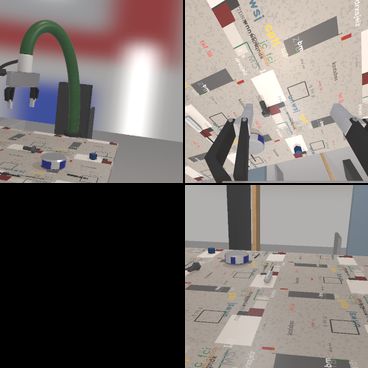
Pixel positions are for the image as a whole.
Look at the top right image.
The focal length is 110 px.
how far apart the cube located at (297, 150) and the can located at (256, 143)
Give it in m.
roughly 0.17 metres

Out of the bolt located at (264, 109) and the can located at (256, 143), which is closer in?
the bolt

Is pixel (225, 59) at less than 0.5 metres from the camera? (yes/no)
yes

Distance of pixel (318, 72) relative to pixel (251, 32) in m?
roughly 0.19 metres

